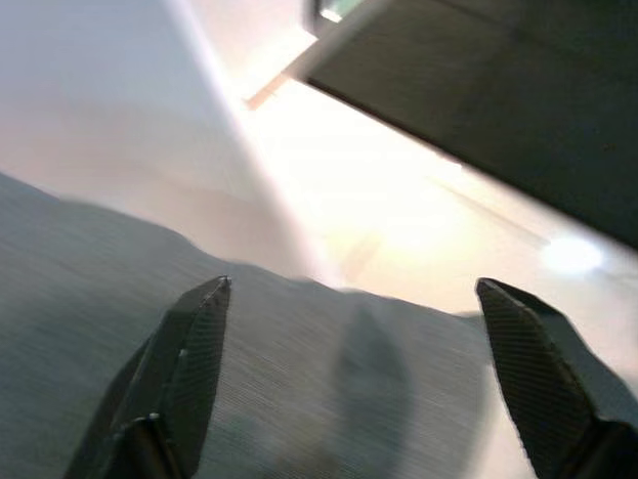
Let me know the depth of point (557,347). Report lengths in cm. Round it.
8 centimetres
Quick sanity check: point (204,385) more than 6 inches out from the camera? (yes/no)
no
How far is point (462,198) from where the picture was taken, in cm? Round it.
84 centimetres
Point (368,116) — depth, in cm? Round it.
91 centimetres
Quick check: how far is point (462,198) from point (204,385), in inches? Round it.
33 inches
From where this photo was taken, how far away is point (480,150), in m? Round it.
0.90 metres
